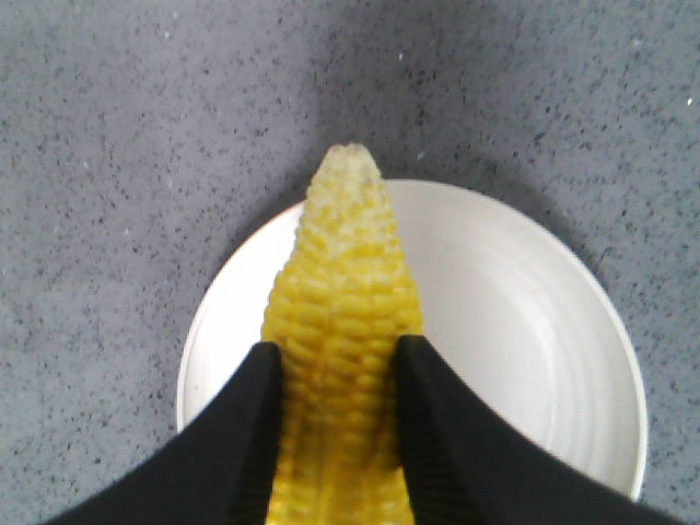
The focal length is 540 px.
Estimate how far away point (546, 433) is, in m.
0.229
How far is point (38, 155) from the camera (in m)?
0.282
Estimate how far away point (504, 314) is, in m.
0.232
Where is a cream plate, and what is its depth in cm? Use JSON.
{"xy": [521, 319], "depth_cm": 23.0}
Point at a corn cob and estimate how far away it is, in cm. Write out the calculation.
Pixel: (343, 295)
Opposite edges: (261, 334), (401, 334)
Apparent span = 401 - 261 = 140 px
Actual span: about 3.0 cm
Distance = focal length * actual span / apparent span = 540 * 3.0 / 140 = 11.6 cm
